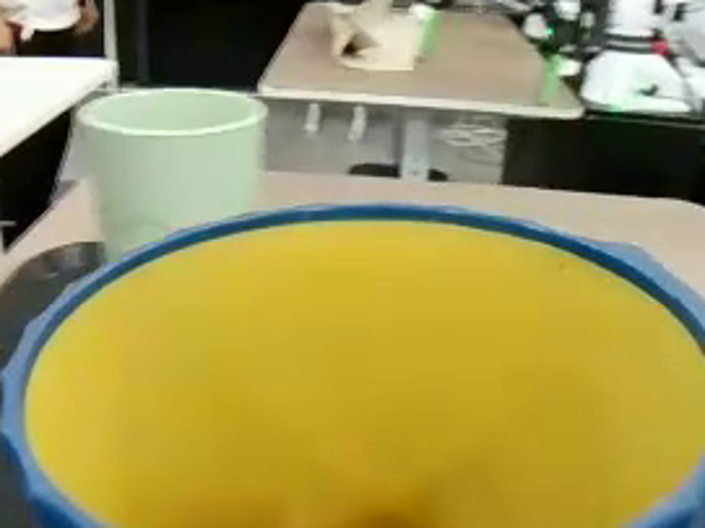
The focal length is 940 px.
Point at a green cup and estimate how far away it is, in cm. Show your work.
Pixel: (167, 157)
Edge pixels: (92, 183), (264, 122)
Apparent size = sqrt((264 - 92)^2 + (183 - 122)^2) = 182 px
Physical size ≈ 8.6 cm
Distance from the camera = focal length * physical size / apparent size = 940 * 8.6 / 182 = 44.4 cm
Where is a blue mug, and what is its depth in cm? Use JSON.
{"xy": [375, 469], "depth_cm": 13.9}
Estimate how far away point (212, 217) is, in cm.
44.4
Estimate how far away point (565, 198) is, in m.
0.869
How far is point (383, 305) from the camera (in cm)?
13.1
